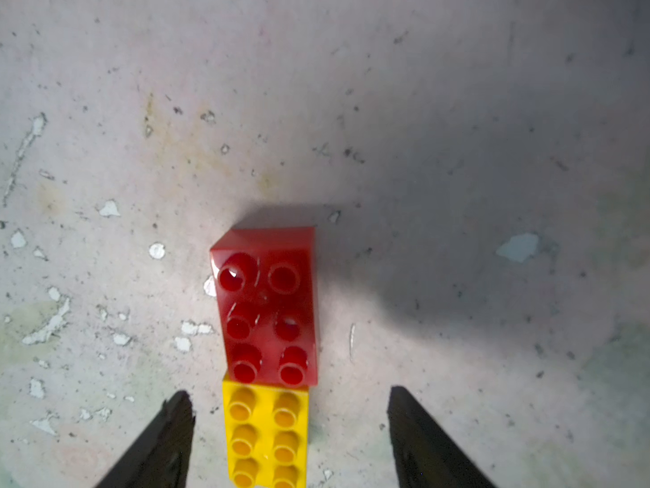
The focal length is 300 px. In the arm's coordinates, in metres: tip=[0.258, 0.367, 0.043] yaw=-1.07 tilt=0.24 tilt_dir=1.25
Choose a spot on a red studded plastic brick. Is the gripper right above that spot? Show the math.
Red studded plastic brick: pixel (268, 310)
Spot straight below the gripper: (287, 384)
Error right in the picture ≈ -0.007 m
Error up in the picture ≈ 0.025 m
Picture right, in the arm's axes = (cos(yaw), sin(yaw)) = (cos(-1.07), sin(-1.07)) = (0.480, -0.877)
Picture up, in the arm's axes = (-sin(yaw), cos(yaw)) = (0.877, 0.480)
Move = error right * picture right + error up * picture up = -0.007 * (0.480, -0.877) + 0.025 * (0.877, 0.480) = (0.019, 0.018) m
Goal = tip + move = (0.258, 0.367) + (0.019, 0.018) = (0.277, 0.385) m
Length of the move = sqrt(0.019^2 + 0.018^2) = 0.026 m
Lined up (within 0.02 m)? 0.026 >= 0.02, so no
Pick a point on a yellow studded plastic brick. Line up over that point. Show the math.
Yellow studded plastic brick: pixel (268, 435)
Spot straight below the gripper: (287, 384)
Error right in the picture ≈ -0.007 m
Error up in the picture ≈ -0.026 m
Picture right, in the arm's axes = (cos(yaw), sin(yaw)) = (cos(-1.07), sin(-1.07)) = (0.480, -0.877)
Picture up, in the arm's axes = (-sin(yaw), cos(yaw)) = (0.877, 0.480)
Move = error right * picture right + error up * picture up = -0.007 * (0.480, -0.877) + (-0.026) * (0.877, 0.480) = (-0.026, -0.006) m
Goal = tip + move = (0.258, 0.367) + (-0.026, -0.006) = (0.232, 0.361) m
Length of the move = sqrt((-0.026)^2 + (-0.006)^2) = 0.027 m
Lined up before the move (within 0.02 m)? 0.027 >= 0.02, so no
